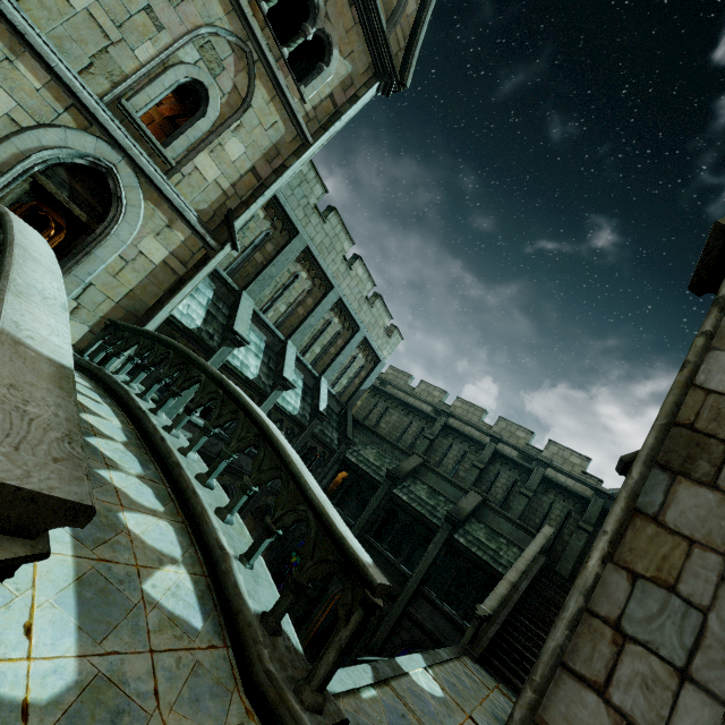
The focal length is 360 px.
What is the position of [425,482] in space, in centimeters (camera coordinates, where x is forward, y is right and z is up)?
(1881, 326, -620)

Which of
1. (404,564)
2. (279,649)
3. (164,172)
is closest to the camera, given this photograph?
(279,649)

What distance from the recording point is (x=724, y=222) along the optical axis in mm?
3504

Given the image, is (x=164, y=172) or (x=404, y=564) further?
(x=404, y=564)

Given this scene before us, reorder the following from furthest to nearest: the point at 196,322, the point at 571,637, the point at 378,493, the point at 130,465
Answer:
the point at 378,493, the point at 196,322, the point at 130,465, the point at 571,637

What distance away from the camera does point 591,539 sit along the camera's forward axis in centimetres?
1756

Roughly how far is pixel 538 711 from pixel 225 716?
7.48 feet

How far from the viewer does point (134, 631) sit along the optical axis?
2.71m

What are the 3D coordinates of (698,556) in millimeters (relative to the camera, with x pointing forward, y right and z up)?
(2381, 2206, -1276)

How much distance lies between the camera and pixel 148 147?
8641 millimetres

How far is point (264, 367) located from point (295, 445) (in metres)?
4.36

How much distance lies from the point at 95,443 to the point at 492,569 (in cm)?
1537

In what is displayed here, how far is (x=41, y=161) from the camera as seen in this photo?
285 inches

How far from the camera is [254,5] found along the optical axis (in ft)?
29.8

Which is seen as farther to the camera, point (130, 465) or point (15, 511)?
point (130, 465)

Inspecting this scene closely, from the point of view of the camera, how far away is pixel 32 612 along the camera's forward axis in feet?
7.40

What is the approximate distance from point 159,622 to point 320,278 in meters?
15.0

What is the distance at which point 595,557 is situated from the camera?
8.36 ft

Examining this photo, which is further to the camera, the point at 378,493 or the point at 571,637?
the point at 378,493

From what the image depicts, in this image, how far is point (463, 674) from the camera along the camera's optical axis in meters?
8.32

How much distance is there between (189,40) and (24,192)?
5051 millimetres

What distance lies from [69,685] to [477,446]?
72.4ft

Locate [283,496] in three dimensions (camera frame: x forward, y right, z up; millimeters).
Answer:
(4254, -924, -1575)
